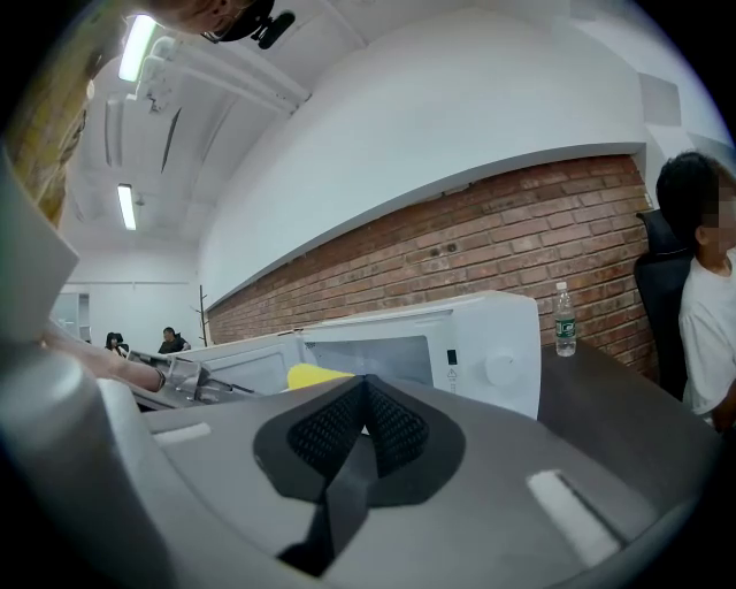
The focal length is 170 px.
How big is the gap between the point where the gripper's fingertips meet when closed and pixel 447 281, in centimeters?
63.1

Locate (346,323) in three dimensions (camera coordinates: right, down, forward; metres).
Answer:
(-0.038, 0.057, 0.299)

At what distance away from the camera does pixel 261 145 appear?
4.255 feet

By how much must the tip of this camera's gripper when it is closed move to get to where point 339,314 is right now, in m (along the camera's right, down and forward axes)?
(-0.150, 0.074, 0.833)

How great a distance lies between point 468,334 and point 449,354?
0.170 ft

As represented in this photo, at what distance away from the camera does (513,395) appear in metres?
0.14

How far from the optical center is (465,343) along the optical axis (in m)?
0.18

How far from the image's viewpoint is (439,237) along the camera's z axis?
65.2 centimetres

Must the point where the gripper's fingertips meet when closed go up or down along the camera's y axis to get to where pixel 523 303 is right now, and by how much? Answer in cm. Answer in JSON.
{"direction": "up", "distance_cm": 4.1}

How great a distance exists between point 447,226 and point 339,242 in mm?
555

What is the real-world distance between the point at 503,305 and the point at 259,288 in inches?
67.88

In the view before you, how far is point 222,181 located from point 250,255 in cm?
185.0

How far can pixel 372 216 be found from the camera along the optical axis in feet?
2.42

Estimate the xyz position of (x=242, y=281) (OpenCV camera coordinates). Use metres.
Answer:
(-1.150, -0.094, 1.379)

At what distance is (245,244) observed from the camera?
1.33 metres

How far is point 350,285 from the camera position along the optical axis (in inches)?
35.25

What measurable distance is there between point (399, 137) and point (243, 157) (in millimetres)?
2253

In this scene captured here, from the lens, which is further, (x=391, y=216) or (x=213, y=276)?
(x=213, y=276)

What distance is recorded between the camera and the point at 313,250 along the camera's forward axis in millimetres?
1038

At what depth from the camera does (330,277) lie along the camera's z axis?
967mm

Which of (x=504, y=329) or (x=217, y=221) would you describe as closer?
(x=504, y=329)

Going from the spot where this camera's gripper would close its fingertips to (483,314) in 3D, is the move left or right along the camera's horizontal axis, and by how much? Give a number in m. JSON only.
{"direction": "right", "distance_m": 0.132}

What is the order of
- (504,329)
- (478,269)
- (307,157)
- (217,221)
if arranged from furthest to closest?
(217,221), (307,157), (478,269), (504,329)

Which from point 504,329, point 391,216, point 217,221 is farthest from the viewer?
point 217,221

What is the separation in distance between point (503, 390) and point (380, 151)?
0.89 meters

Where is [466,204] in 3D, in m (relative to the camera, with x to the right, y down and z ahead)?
(0.385, -0.344, 0.589)
